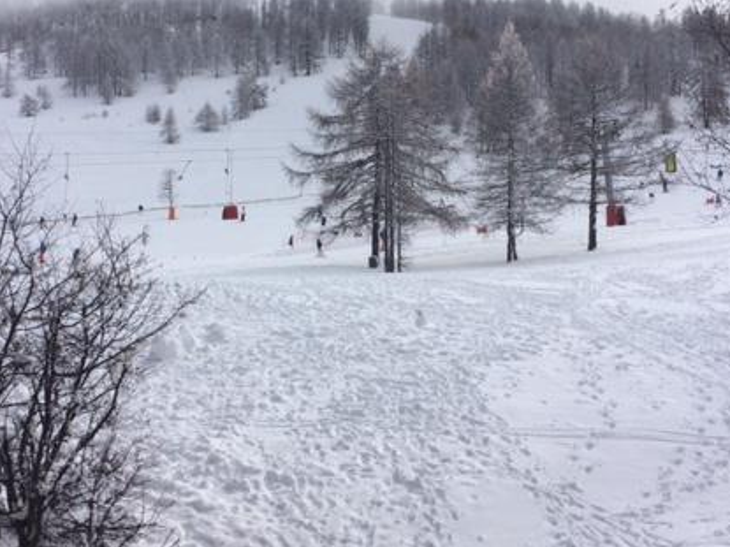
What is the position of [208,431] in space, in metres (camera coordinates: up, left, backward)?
(-2.39, 2.38, -9.67)

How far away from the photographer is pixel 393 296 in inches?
657

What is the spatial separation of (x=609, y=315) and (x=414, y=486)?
28.2 ft

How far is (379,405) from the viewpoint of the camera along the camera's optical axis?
34.5ft

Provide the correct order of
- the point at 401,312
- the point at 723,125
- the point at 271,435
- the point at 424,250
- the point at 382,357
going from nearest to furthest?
the point at 723,125, the point at 271,435, the point at 382,357, the point at 401,312, the point at 424,250

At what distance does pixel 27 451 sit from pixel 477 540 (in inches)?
191

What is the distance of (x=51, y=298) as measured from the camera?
628 cm

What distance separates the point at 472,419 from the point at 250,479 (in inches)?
137

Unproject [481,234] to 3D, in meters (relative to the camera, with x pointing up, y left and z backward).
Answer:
(2.53, -7.36, -41.43)

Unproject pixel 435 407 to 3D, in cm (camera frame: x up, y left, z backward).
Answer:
(-210, -109, -1036)

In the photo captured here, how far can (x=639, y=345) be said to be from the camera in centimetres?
1288

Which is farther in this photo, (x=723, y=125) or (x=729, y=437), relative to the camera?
(x=729, y=437)

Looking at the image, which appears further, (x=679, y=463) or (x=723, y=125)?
(x=679, y=463)

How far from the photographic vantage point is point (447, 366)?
1194 centimetres

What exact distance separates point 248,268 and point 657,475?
64.6 ft

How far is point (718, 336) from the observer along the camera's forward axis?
43.7ft

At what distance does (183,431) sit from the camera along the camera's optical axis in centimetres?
964

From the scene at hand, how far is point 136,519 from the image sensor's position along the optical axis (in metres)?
7.03

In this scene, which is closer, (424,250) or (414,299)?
(414,299)

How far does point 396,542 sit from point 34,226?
5281 mm

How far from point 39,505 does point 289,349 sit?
285 inches

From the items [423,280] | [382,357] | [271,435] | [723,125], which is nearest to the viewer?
[723,125]

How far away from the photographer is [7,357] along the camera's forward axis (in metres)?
5.96
